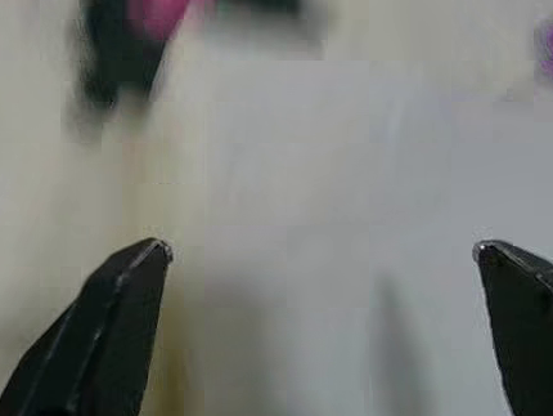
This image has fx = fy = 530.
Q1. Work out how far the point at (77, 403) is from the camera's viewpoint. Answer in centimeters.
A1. 6.8cm.

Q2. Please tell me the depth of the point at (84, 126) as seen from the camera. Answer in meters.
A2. 0.184m.

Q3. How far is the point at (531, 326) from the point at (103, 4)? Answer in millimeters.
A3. 199mm.

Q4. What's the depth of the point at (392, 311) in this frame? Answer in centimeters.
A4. 15.4cm.

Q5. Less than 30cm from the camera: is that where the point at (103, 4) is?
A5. Yes.

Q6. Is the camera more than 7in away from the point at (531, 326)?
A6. No.

